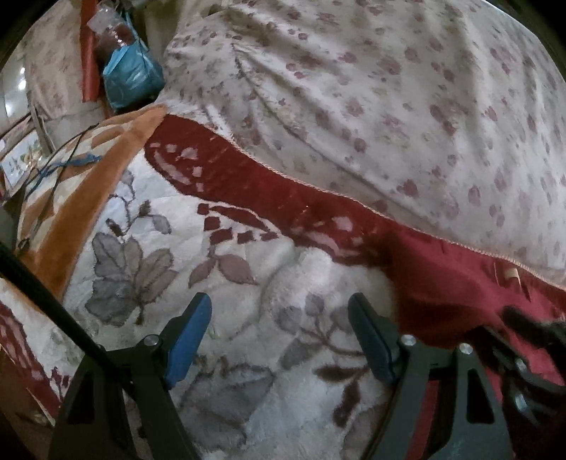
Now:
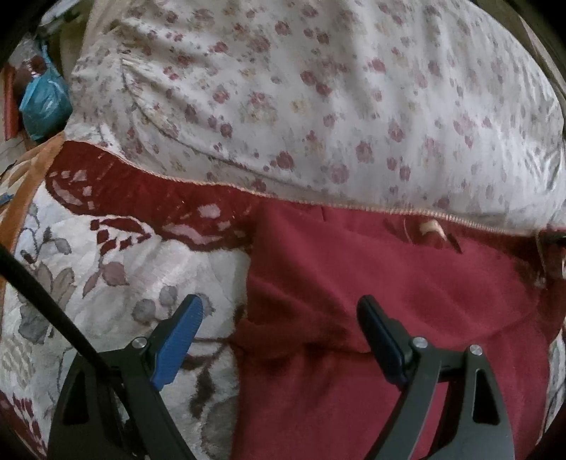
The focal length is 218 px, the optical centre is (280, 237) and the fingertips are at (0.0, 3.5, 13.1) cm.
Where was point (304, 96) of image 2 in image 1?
[433, 130]
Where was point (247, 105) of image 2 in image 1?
[381, 125]
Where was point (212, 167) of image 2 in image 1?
[338, 178]
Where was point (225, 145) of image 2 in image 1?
[357, 159]
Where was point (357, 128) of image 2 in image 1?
[472, 172]
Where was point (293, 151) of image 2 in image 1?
[419, 181]
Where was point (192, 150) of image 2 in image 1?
[321, 157]
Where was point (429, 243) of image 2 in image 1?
[511, 288]
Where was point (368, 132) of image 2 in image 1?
[480, 177]
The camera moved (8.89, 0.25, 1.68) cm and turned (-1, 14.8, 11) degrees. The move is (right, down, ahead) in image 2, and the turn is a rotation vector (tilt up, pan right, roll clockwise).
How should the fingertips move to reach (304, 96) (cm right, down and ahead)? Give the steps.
In image 1: (433, 130)
Lens distortion: too large to triangulate
Estimated depth ≈ 25.2 cm
Right of the camera ≈ 3.4 cm
Down from the camera ≈ -19.3 cm
Offset = (right, down, depth) − fingertips = (3.4, -19.3, 25.2) − (0.0, 3.5, 13.1) = (3.4, -22.8, 12.1) cm
Between the fingers? no
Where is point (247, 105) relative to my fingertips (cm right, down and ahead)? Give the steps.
In image 1: (381, 125)
Lens distortion: too large to triangulate
Estimated depth ≈ 26.4 cm
Right of the camera ≈ -4.6 cm
Down from the camera ≈ -18.6 cm
Offset = (right, down, depth) − fingertips = (-4.6, -18.6, 26.4) − (0.0, 3.5, 13.1) = (-4.6, -22.1, 13.3) cm
Between the fingers? no
